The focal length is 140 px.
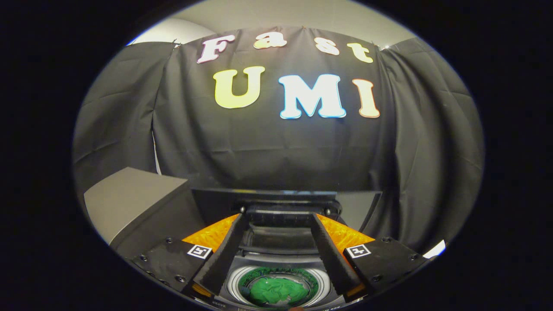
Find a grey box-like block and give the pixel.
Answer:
(129,196)

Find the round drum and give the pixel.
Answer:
[235,281]

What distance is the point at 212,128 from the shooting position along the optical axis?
760mm

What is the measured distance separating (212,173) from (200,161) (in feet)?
0.39

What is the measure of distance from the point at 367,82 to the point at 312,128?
0.53 metres

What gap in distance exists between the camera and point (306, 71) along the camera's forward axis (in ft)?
2.08

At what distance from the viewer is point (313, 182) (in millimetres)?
788

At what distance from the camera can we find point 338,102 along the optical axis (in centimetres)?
65.8

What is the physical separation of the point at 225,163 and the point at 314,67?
0.84 m

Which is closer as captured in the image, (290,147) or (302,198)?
(302,198)

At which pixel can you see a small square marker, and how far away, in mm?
(199,251), 61 mm

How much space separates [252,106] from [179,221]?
0.72 meters

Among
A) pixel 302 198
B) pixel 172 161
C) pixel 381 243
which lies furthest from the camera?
pixel 172 161

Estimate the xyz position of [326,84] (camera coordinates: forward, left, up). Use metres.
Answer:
(0.637, -0.256, 0.486)

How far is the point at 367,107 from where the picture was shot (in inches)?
25.67

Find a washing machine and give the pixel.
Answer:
(279, 251)

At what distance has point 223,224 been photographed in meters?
0.12

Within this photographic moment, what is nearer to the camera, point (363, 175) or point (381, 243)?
point (381, 243)

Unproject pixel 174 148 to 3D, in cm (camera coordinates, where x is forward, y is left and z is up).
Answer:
(74.0, 69.3, 9.7)

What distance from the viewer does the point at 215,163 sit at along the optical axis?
2.680 feet

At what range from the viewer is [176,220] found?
20.8 cm
